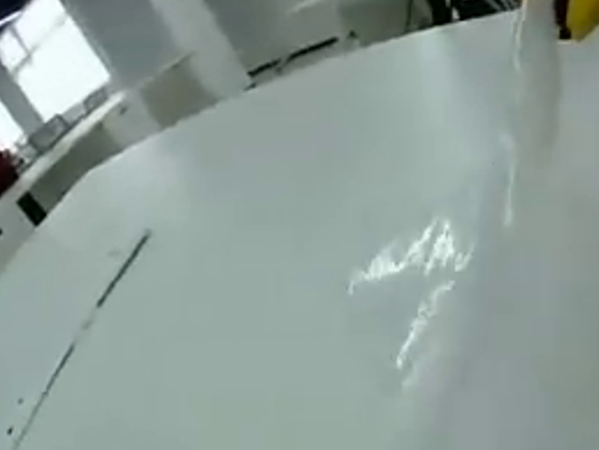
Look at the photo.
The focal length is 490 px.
Question: Estimate depth: pixel 563,168.
Options: 5.7 inches | 11.7 inches | 4.0 inches | 8.2 inches
Answer: 11.7 inches

Question: Range to pixel 98,189?
Options: 37.8 inches | 22.0 inches
Answer: 37.8 inches

Question: Need to know if pixel 521,202 is further from the camera than pixel 579,430.
Options: No | Yes
Answer: Yes

